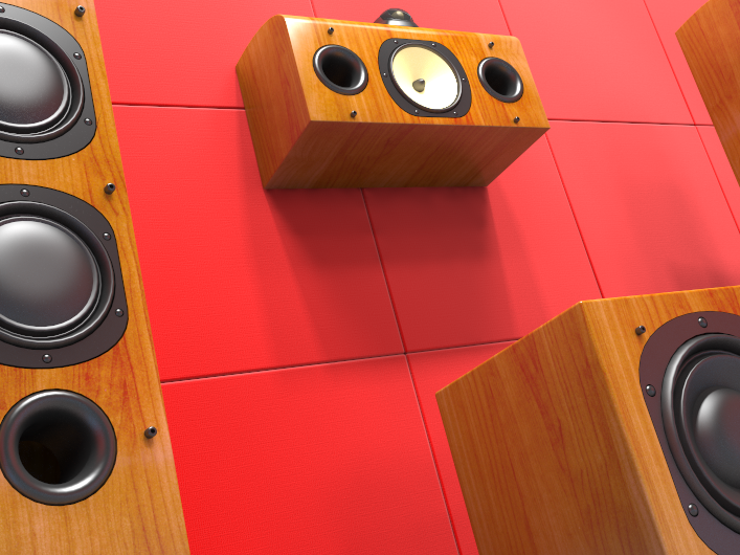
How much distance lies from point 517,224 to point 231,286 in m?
0.64

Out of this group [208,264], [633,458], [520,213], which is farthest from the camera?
[520,213]

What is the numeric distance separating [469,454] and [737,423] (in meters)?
0.36

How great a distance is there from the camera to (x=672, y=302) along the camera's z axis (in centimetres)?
111

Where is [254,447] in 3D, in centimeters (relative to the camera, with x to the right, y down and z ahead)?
(-18, 27, 146)

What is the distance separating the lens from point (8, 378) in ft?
2.64

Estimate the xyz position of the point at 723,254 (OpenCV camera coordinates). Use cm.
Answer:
(83, -5, 214)

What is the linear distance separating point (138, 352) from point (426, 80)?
937 mm

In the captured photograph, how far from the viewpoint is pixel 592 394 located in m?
1.03

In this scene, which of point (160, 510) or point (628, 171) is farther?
point (628, 171)

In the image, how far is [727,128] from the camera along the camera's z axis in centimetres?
181

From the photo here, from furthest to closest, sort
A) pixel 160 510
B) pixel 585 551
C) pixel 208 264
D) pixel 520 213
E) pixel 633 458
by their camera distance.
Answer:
pixel 520 213 > pixel 208 264 > pixel 585 551 > pixel 633 458 > pixel 160 510

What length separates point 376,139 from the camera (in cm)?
159

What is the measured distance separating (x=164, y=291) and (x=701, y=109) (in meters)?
1.51

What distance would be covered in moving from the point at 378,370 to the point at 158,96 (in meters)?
0.62

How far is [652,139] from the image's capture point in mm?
2196

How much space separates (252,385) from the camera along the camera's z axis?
1503 mm

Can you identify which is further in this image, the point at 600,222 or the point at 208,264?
the point at 600,222

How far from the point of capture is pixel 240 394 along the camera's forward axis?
149 centimetres

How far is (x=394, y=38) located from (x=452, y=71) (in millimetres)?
122

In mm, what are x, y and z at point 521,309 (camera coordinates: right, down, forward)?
(298, 63, 1808)

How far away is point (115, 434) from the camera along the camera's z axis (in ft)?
2.75

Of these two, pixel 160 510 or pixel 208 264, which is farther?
pixel 208 264
